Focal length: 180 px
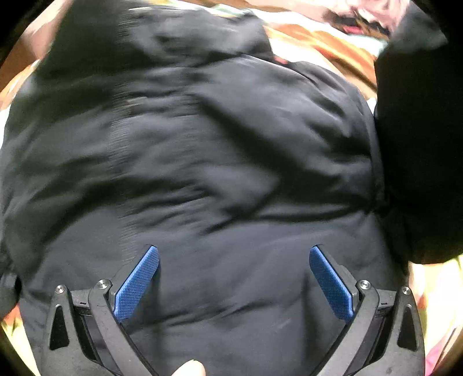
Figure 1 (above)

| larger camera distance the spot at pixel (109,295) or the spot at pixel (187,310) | spot at pixel (187,310) |
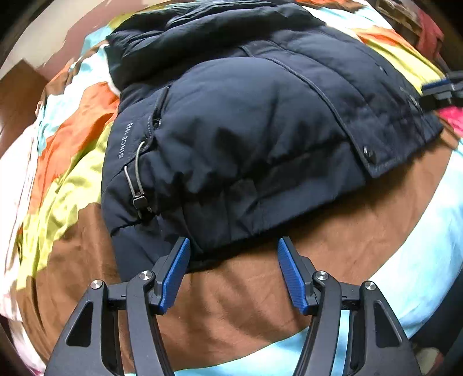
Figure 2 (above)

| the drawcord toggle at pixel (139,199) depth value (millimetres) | 112 |
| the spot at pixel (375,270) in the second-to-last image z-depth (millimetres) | 138 |
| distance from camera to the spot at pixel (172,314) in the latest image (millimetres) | 102 |
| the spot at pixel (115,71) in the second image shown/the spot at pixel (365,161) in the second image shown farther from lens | spot at pixel (115,71) in the second image shown |
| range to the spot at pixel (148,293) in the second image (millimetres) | 66 |
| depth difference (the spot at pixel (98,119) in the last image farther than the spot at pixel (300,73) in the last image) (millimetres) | 123 |
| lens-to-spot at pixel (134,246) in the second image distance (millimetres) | 114 |
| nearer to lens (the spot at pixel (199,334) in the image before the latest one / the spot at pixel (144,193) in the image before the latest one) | spot at pixel (199,334) in the image before the latest one |
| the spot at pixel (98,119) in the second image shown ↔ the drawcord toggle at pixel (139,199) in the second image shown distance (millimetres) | 284 |
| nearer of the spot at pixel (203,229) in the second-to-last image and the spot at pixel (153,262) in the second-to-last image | spot at pixel (153,262) in the second-to-last image |
